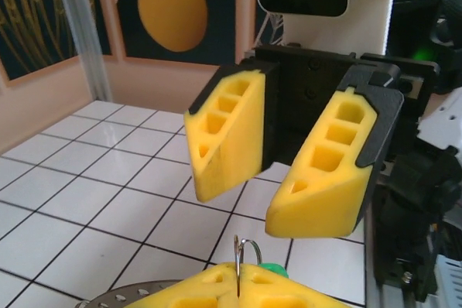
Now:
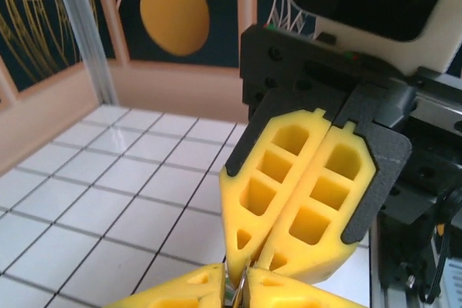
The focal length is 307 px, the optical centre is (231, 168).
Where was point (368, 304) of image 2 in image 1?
[363, 299]
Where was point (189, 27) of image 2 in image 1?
[187, 24]
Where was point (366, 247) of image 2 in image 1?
[361, 242]
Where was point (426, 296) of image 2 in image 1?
[420, 293]
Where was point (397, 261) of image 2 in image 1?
[393, 256]
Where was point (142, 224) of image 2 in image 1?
[129, 214]
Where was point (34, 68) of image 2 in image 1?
[27, 57]
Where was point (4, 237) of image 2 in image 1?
out of view
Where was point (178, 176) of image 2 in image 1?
[169, 169]
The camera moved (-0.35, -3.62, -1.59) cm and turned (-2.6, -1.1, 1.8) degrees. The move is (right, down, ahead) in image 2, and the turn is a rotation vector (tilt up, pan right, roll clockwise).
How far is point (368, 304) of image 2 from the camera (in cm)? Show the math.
Match in image 1: (363, 299)
Lens distortion: small
Corrected for the turn = (363, 299) rotated by (2.6, 1.1, -1.8) degrees = (371, 280)
Shift in y = 280 − 304 = -24 px
Pixels from centre = 280 − 168 = 112 px
Depth = (focal length × move down − pixels from centre × move ahead) / shift = (307 × (-3.62) − 112 × (-1.59)) / (-24) = (-1111.34 − (-178.08)) / (-24) = -933.26 / (-24) = 38.9 cm
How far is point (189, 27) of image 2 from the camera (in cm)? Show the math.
Match in image 1: (187, 24)
Lens distortion: small
Corrected for the turn = (187, 24) rotated by (2.6, 1.1, -1.8) degrees = (187, 8)
Shift in y = 8 − 27 = -19 px
Pixels from centre = 8 − 168 = -160 px
Depth = (focal length × move down − pixels from centre × move ahead) / shift = (307 × (-3.62) − (-160) × (-1.59)) / (-19) = (-1111.34 − 254.4) / (-19) = -1365.74 / (-19) = 71.9 cm
